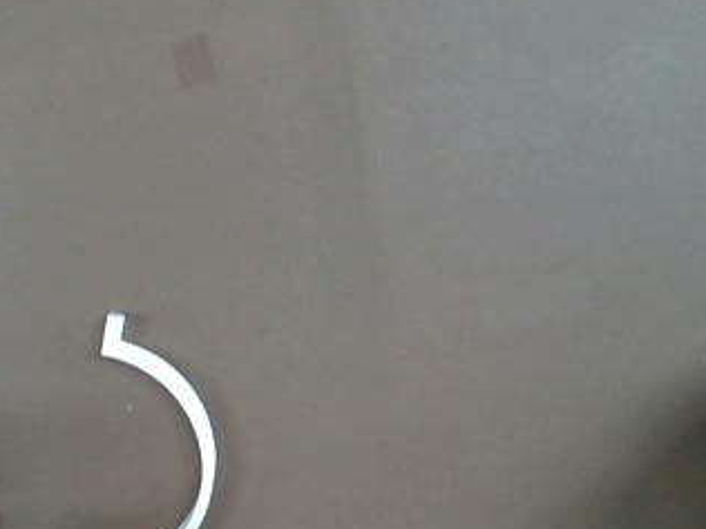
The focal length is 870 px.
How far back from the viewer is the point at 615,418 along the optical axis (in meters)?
0.579

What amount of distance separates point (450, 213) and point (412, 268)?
0.042 meters

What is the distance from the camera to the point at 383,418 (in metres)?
0.561

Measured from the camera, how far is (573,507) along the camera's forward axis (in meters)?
0.578

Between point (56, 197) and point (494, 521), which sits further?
point (494, 521)

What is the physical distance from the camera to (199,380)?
546 millimetres

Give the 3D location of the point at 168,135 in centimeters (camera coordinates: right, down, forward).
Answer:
(-11.6, -8.1, 53.6)

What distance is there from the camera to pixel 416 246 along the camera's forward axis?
1.831 feet

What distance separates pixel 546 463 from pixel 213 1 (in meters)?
0.360

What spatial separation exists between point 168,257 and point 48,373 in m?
0.109

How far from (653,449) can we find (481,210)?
19.0 cm

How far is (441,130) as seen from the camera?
556mm

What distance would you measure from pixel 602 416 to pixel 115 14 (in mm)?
399

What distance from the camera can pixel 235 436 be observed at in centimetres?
55.0

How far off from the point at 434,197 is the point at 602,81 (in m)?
0.124

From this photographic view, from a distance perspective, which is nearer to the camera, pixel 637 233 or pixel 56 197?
pixel 56 197

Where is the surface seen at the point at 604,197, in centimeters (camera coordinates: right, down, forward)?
(15.4, -4.1, 57.0)

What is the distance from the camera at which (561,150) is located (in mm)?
566

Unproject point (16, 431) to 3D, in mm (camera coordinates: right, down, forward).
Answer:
(-217, 109, 533)

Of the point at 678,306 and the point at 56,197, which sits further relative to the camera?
the point at 678,306

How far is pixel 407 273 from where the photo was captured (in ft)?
1.831
